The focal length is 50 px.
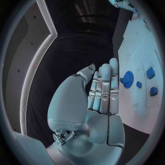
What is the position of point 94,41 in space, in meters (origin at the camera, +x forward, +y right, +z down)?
(0.680, 0.196, -0.564)

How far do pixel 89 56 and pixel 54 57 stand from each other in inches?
24.77

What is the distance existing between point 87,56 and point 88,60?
6.6 centimetres

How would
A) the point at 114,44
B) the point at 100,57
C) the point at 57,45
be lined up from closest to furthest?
the point at 114,44
the point at 100,57
the point at 57,45

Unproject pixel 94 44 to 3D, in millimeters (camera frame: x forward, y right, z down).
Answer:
(665, 182, -503)

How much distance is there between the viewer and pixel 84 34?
2.524 feet

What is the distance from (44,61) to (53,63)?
34.8cm

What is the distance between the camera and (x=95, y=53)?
62.1 centimetres

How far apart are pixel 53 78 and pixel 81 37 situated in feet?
2.624

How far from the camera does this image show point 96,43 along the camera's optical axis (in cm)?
66.3

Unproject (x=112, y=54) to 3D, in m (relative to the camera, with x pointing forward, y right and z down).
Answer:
(0.596, 0.456, -0.355)

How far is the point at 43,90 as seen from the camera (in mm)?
611

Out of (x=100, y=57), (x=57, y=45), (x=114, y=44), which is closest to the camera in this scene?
(x=114, y=44)

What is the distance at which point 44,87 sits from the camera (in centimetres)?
61.9

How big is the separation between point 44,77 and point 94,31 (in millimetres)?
1262

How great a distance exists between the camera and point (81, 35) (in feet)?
2.554

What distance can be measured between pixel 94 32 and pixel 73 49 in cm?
54.5

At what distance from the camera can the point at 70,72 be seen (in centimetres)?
61.0

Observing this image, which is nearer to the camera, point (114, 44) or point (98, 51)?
point (114, 44)

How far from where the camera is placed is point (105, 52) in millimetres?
599

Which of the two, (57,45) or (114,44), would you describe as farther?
(57,45)

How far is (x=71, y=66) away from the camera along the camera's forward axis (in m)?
0.628
